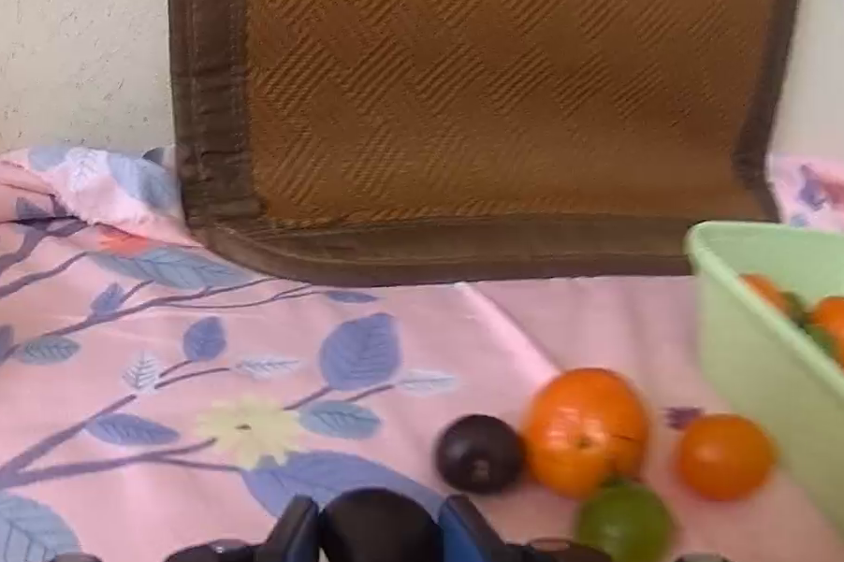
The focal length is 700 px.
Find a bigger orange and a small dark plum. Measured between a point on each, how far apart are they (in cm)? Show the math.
Bigger orange: at (587, 419), depth ≈ 19.0 cm
Small dark plum: at (477, 453), depth ≈ 19.2 cm
Difference across the image ≈ 3.2 cm
Depth difference = 19.2 - 19.0 = 0.2 cm
Distance = √(difference across the image² + depth difference²) = √(3.2² + 0.2²) = 3.2 cm
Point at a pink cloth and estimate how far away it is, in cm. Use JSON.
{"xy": [119, 394], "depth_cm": 21.2}
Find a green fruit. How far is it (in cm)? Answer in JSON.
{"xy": [623, 520], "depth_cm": 17.1}
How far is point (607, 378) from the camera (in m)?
0.197
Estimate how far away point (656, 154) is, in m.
0.407
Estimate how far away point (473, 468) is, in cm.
19.2
